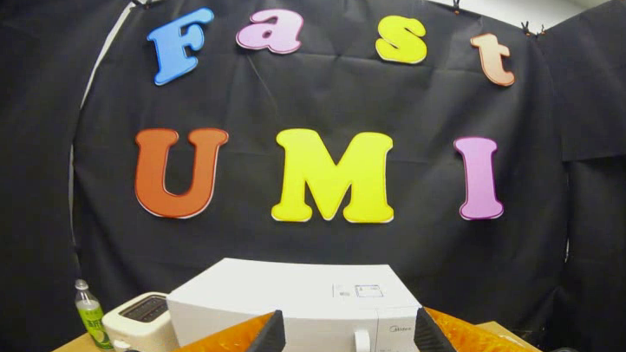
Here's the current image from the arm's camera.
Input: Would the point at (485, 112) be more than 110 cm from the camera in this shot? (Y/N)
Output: N.
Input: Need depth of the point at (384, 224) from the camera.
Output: Approximately 74 cm.
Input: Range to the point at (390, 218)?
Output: Approximately 75 cm.
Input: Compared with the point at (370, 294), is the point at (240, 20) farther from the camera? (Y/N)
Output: Y.
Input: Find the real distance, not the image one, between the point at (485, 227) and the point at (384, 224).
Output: Approximately 34 cm.
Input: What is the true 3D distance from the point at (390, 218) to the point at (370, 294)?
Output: Approximately 36 cm.
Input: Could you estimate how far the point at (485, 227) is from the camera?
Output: Approximately 74 cm.
